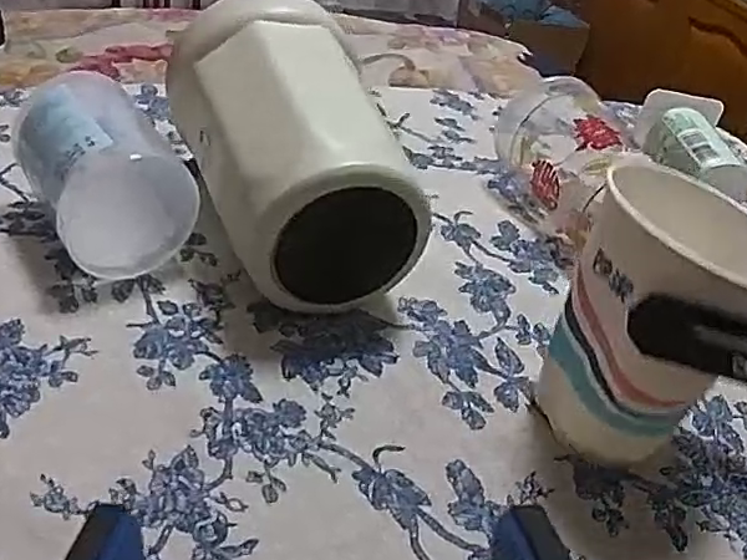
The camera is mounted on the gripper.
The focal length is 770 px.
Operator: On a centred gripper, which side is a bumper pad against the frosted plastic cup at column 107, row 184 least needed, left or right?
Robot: right
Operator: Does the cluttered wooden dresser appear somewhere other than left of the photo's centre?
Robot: yes
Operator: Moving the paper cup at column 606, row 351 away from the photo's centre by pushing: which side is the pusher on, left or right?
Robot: left
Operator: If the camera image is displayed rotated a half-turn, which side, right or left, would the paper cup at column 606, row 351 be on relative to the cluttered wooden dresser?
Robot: right
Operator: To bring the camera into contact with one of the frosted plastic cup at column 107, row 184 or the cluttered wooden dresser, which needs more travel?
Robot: the cluttered wooden dresser
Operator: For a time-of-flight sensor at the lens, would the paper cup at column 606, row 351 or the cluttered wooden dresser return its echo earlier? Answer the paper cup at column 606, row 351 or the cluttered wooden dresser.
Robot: the paper cup
